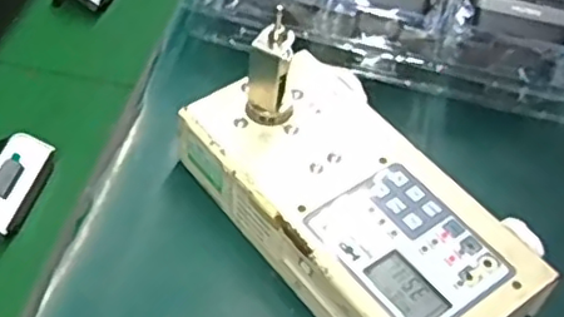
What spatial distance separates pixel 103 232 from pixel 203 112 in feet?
0.33

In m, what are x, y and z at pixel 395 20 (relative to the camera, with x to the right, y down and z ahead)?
(0.081, -0.099, 0.533)

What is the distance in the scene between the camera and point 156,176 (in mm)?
497

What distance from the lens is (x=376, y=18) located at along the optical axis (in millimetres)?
533

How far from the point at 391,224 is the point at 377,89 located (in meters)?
0.15

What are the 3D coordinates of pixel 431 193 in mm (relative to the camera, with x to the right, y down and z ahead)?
(91, 21, 449)

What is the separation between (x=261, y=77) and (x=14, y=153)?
17.3 cm

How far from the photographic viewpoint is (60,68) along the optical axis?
1.905ft

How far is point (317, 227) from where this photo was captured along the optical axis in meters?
0.43

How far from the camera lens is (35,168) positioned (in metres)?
0.49

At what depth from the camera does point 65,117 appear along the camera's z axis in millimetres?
532

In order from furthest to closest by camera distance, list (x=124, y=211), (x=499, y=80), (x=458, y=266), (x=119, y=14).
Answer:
(x=119, y=14) > (x=499, y=80) > (x=124, y=211) > (x=458, y=266)

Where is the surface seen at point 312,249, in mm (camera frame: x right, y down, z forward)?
(17, 52, 417)

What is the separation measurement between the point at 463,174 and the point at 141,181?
231mm

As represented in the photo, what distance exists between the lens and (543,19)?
52.3 centimetres

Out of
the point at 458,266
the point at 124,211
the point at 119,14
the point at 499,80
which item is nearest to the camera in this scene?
the point at 458,266

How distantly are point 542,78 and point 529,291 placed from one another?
0.584 ft

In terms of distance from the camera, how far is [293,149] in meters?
0.46

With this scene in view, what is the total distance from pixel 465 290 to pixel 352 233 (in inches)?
2.75

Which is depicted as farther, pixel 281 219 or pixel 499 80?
pixel 499 80

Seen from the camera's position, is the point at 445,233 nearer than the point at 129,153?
Yes

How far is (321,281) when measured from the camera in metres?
0.42

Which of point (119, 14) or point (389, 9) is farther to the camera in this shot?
point (119, 14)
